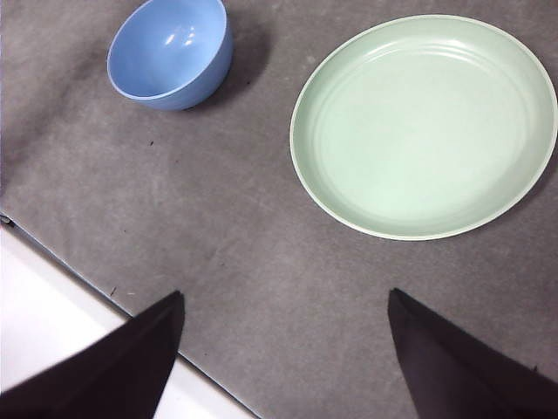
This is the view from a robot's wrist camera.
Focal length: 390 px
Input: Okay, the surface at column 433, row 36 versus the surface at column 405, row 286: which one's closer to the camera?
Output: surface at column 405, row 286
Input: Where along the depth axis is the surface at column 329, row 210, counting from the camera, in inches? Just the number.
Output: 12.4
Input: How far is the surface at column 405, row 286 located from the surface at column 17, row 115, in inches? Just the number.
Output: 20.5
Input: Relative to the camera, is the surface at column 193, row 69 nearer than the surface at column 296, row 364? Yes or no?
Output: no
Input: Please tell me the depth of the surface at column 17, row 115 as seen from the camera. (Unit: inches) Just the number.
Output: 20.1
Input: Report the point-to-point distance between the surface at column 296, row 364 and the surface at column 329, row 210. (Unit: inches) Just the number.
Output: 4.8
